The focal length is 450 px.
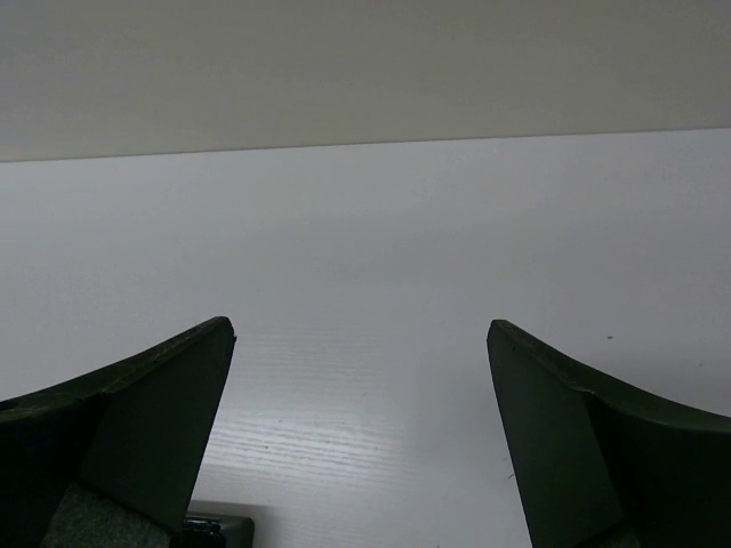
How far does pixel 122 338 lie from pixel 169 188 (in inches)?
6.23

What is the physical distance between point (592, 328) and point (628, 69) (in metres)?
0.196

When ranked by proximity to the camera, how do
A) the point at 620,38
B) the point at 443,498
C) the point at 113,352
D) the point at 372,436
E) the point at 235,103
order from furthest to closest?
the point at 113,352
the point at 235,103
the point at 372,436
the point at 443,498
the point at 620,38

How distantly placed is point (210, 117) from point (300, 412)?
27.9 cm

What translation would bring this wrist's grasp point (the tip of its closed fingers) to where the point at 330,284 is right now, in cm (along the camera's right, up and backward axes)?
(-3.5, 0.6, -25.6)

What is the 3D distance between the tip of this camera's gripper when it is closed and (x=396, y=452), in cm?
23.9

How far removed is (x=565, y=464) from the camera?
0.290ft

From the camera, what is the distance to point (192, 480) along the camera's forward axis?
11.9cm

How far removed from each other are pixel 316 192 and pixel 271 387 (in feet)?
0.612

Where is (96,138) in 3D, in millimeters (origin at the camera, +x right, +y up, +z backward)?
(-290, 137, -460)

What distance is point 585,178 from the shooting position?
393mm

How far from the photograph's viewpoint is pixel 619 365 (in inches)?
13.48

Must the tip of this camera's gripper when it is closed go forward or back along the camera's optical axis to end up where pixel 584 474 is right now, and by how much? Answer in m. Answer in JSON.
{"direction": "back", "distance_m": 0.069}

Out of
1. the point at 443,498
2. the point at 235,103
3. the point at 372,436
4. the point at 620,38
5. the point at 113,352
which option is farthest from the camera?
the point at 113,352

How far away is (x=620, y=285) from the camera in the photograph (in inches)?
14.18

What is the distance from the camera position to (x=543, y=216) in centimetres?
38.9

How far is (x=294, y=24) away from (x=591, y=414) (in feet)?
1.034

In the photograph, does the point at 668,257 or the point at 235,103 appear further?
the point at 235,103

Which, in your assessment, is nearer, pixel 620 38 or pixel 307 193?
pixel 620 38

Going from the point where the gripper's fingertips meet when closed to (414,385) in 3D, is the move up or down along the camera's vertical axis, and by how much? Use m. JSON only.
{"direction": "down", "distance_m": 0.074}

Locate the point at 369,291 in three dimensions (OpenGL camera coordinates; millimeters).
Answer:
(-5, -18, -396)

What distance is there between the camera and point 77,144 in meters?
0.472

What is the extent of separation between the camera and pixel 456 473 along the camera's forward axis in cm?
34.0

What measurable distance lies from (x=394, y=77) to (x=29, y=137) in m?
0.398

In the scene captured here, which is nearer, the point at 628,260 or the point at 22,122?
the point at 628,260

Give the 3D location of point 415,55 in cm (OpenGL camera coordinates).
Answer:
(2.9, 15.8, -32.7)

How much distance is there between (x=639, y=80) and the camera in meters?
0.334
